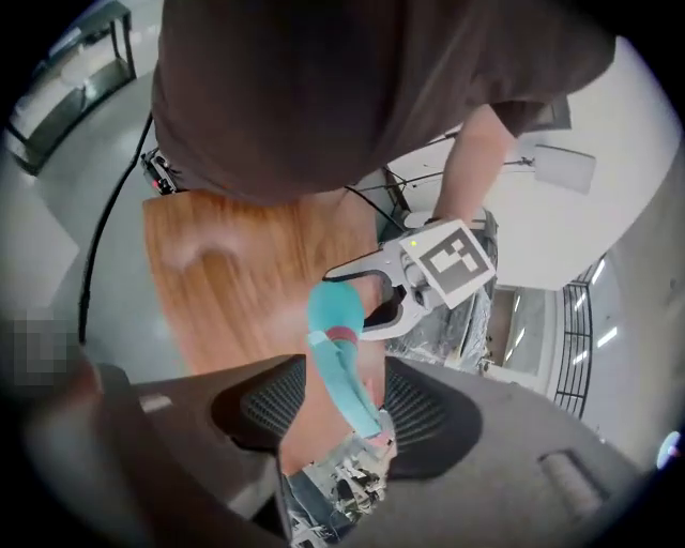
Question: please estimate depth for the spot at (477, 269)
I need it in millimeters. A rough figure will do.
Answer: 129mm.

Question: please estimate depth for the spot at (240, 278)
I need it in millimeters. A rough figure will do.
Answer: 296mm.

Question: please estimate depth for the spot at (223, 286)
I need it in millimeters. A rough figure will do.
Answer: 276mm.

